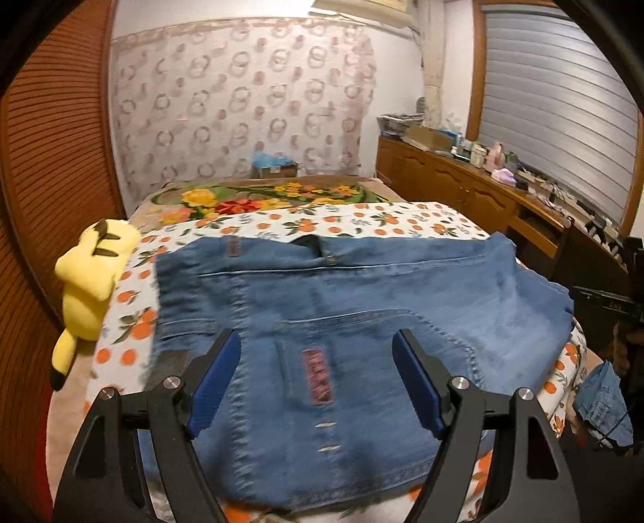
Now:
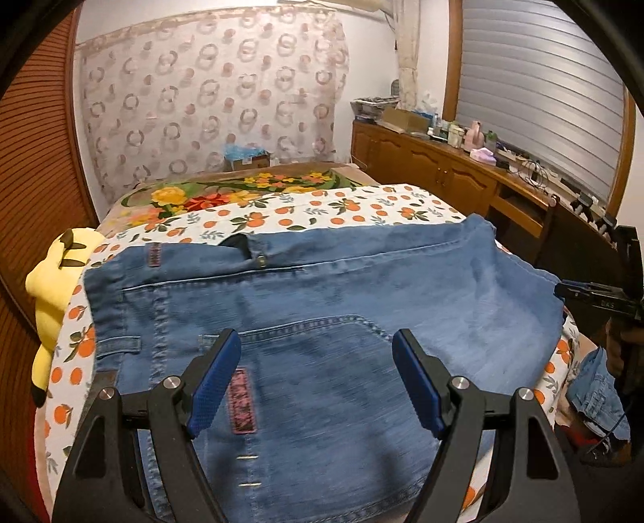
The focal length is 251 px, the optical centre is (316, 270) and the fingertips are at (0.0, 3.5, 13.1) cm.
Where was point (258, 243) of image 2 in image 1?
[328, 244]
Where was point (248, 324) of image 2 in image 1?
[320, 312]
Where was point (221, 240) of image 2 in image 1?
[290, 239]
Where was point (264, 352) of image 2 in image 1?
[337, 336]
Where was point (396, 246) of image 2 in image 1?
[435, 256]
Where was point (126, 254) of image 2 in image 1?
[201, 243]
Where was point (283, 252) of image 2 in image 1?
[348, 254]
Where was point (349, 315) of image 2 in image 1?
[403, 308]
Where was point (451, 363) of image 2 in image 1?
[484, 349]
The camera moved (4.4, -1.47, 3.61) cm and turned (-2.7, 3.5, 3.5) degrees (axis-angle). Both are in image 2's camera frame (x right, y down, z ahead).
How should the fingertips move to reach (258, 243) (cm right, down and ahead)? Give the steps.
In image 1: (328, 244)
Lens distortion: small
Without the rotation = (328, 244) rotated by (2.7, -3.5, -3.5) degrees = (311, 232)
Parallax in x = 311 − 258 = 53 px
Pixels from centre = 311 − 316 = -5 px
Depth = (focal length × move right − pixels from centre × move ahead) / parallax = (251 × 4.4 − (-5) × 3.61) / 53 = (1104.4 − (-18.05)) / 53 = 1122.45 / 53 = 21.2 cm
Right of the camera = (x − centre x) × depth / focal length = (258 − 316) × 21.2 / 251 = -4.9 cm
Down from the camera = (y − centre y) × depth / focal length = (243 − 270) × 21.2 / 251 = -2.3 cm
From the fingertips = (right, down, depth) − fingertips = (-4.9, -2.3, 21.2) − (0.0, 3.5, 13.1) = (-4.9, -5.8, 8.1) cm
Between the fingers? no
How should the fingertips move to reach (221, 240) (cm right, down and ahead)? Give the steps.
In image 1: (290, 239)
Lens distortion: too large to triangulate
Depth ≈ 31.6 cm
Right of the camera ≈ -12.7 cm
Down from the camera ≈ -4.1 cm
From the fingertips = (right, down, depth) − fingertips = (-12.7, -4.1, 31.6) − (0.0, 3.5, 13.1) = (-12.7, -7.6, 18.5) cm
Between the fingers? no
